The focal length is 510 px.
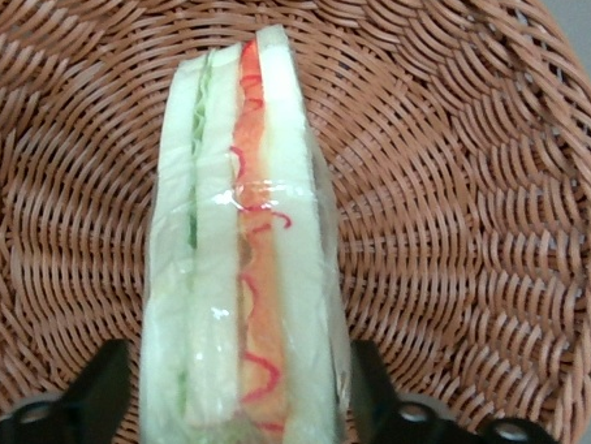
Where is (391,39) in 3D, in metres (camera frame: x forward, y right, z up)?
(0.202, 0.039, 0.074)

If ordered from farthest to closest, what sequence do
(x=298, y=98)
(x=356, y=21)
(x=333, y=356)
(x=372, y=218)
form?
(x=372, y=218) > (x=356, y=21) > (x=298, y=98) > (x=333, y=356)

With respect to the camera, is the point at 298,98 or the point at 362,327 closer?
the point at 298,98

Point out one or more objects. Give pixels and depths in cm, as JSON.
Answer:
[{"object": "sandwich", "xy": [241, 255], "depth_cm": 13.4}]

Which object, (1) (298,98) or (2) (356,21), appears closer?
(1) (298,98)

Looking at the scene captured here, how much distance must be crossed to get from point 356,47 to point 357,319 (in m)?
0.121

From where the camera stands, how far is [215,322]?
0.127 m

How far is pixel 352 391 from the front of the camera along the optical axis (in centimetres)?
14.7

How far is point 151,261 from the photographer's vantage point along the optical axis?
143 mm

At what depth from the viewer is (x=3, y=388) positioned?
0.229 m

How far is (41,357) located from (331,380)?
179 millimetres

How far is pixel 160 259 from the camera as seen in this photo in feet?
0.459

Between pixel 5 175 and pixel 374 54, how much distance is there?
0.565 feet

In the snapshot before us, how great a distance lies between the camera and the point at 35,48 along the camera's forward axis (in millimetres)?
197

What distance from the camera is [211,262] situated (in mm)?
134

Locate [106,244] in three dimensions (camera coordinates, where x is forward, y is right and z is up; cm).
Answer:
(22.8, -8.6, -1.0)

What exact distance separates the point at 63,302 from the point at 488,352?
0.194 meters

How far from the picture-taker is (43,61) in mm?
203
